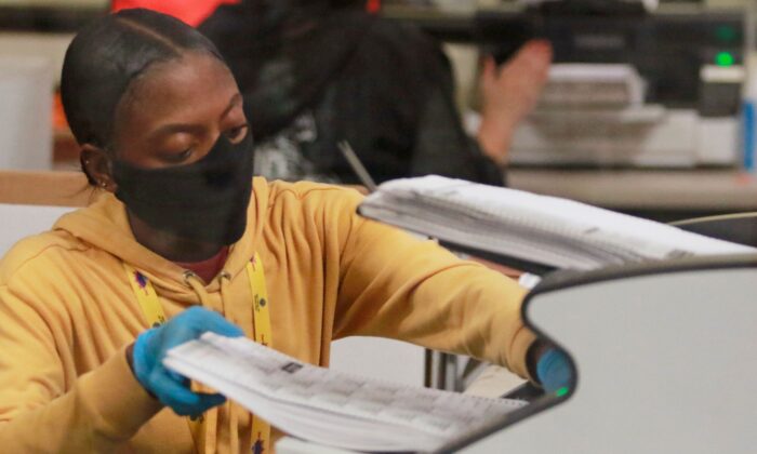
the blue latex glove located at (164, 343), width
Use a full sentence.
To fit around the blue latex glove located at (164, 343), the fingers should spread 10.0 cm.

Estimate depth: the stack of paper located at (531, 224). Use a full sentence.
Looking through the camera, the stack of paper located at (531, 224) is about 175.0 cm away.

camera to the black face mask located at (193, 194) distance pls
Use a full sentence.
The black face mask located at (193, 194) lies at roughly 197.3 cm from the camera.

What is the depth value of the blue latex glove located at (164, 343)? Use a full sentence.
From where the picture was taken, the blue latex glove located at (164, 343) is about 176.6 cm away.

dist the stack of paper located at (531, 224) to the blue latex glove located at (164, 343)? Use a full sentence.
The stack of paper located at (531, 224) and the blue latex glove located at (164, 343) are 36.2 cm apart.

